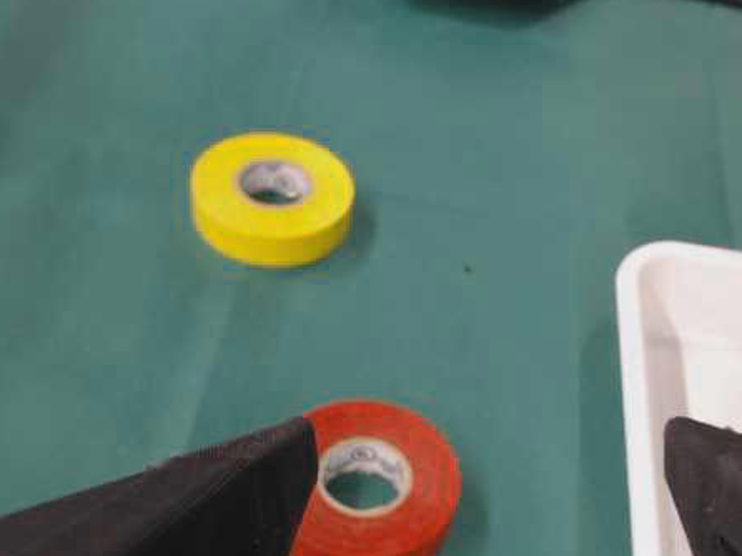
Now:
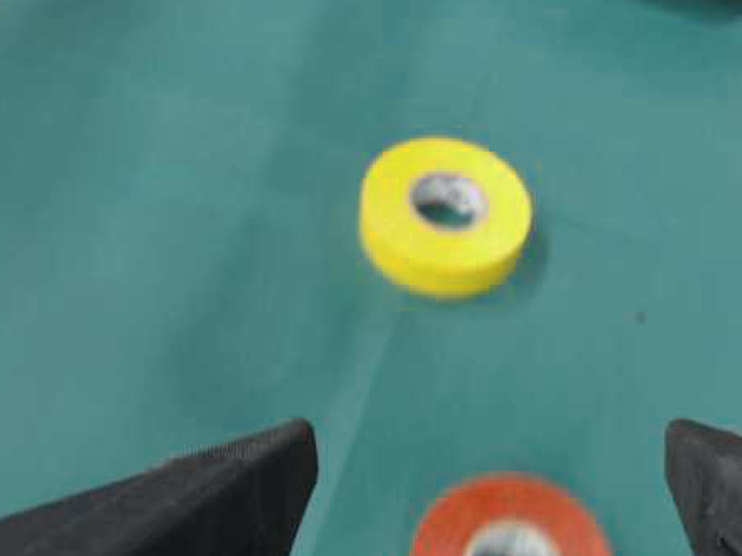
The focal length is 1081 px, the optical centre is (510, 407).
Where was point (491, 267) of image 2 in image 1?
[322, 236]
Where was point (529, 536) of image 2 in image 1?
[378, 449]
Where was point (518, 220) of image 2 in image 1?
[342, 195]
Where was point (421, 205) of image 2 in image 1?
[250, 190]
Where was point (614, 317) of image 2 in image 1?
[441, 269]
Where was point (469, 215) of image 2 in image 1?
[297, 195]
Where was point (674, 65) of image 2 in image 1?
[475, 64]
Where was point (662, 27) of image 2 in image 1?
[461, 35]
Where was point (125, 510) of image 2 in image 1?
on the gripper
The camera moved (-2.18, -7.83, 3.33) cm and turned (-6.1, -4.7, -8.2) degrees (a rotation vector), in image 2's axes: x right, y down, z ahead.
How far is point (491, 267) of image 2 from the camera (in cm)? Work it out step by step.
Same point in image 1: (322, 236)
Lens distortion: small
Without the rotation = (322, 236) rotated by (6.1, 4.7, 8.2) degrees = (444, 99)
Shift in y = 99 - 267 = -168 px
Pixels from centre = 99 - 407 = -308 px
Depth = (focal length * move down - pixels from centre * move ahead) / shift = (1081 * (-7.83) - (-308) * 3.33) / (-168) = (-8464.23 - (-1025.64)) / (-168) = -7438.59 / (-168) = 44.3 cm
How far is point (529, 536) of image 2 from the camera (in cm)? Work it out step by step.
Same point in image 1: (378, 449)
Lens distortion: small
Without the rotation = (378, 449) rotated by (6.1, 4.7, 8.2) degrees = (470, 321)
Shift in y = 321 - 536 = -215 px
Pixels from centre = 321 - 407 = -86 px
Depth = (focal length * move down - pixels from centre * move ahead) / shift = (1081 * (-7.83) - (-86) * 3.33) / (-215) = (-8464.23 - (-286.38)) / (-215) = -8177.85 / (-215) = 38.0 cm
